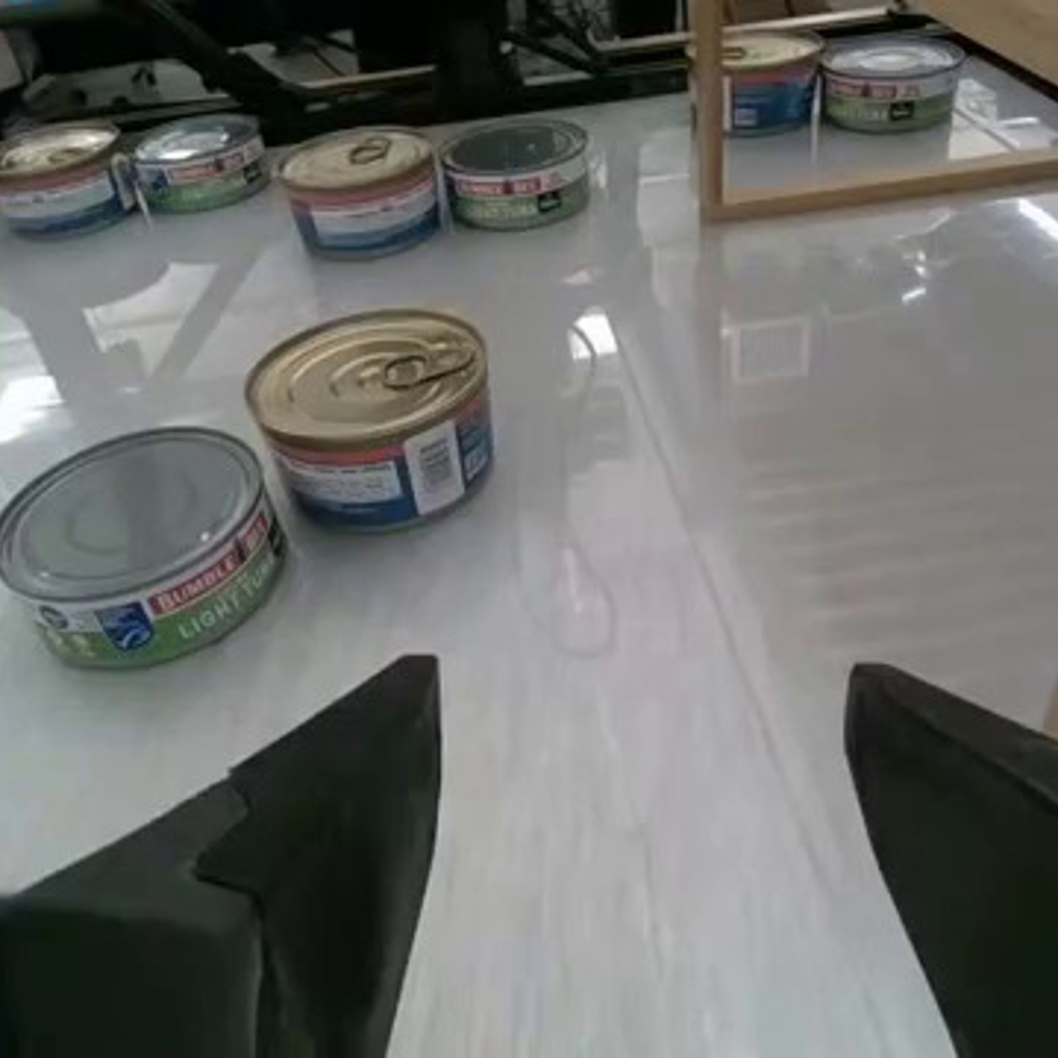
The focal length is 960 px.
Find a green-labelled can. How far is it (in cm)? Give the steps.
Position in the image: (891, 74)
Edges: (824, 85), (956, 85)
Size in the image = 956 − 824 = 132 px
Physical size ≈ 7.8 cm
Distance from the camera = focal length × physical size / size in the image = 960 × 7.8 / 132 = 56.7 cm
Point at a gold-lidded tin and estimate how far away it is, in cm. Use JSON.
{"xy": [57, 174], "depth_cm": 56.4}
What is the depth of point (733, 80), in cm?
58.9
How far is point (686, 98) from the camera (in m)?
0.691
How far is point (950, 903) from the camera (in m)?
0.085
